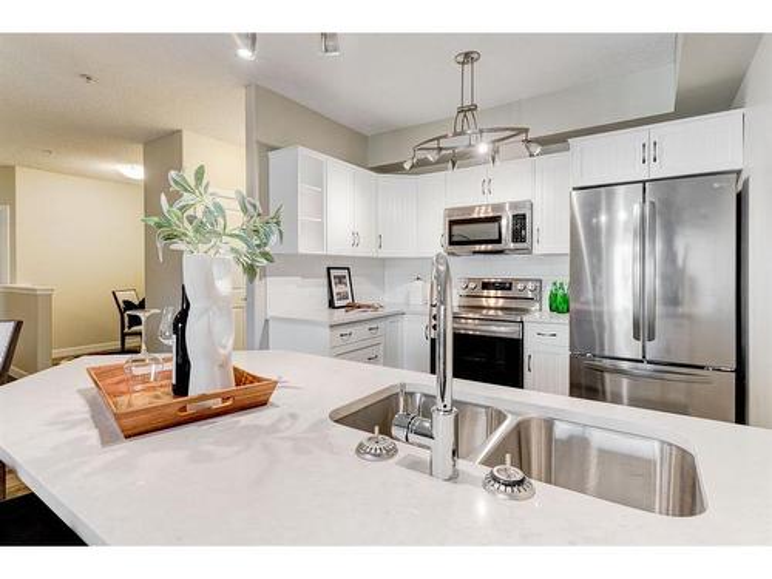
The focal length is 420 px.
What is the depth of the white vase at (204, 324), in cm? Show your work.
Endpoints: (206, 253), (210, 392)
Real size ≈ 37.5 cm
Size in the image = √((210 − 206)² + (392 − 253)²) = 139 px
Distance = focal length × real size ÷ size in the image = 420 × 37.5 ÷ 139 = 113.3 cm
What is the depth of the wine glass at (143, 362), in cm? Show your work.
Endpoints: (138, 310), (143, 391)
Real size ≈ 25.2 cm
Size in the image = √((143 − 138)² + (391 − 310)²) = 81 px
Distance = focal length × real size ÷ size in the image = 420 × 25.2 ÷ 81 = 130.7 cm
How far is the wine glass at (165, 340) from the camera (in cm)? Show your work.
Endpoints: (173, 307), (172, 367)
Real size ≈ 18.7 cm
Size in the image = √((173 − 172)² + (367 − 307)²) = 60 px
Distance = focal length × real size ÷ size in the image = 420 × 18.7 ÷ 60 = 130.9 cm
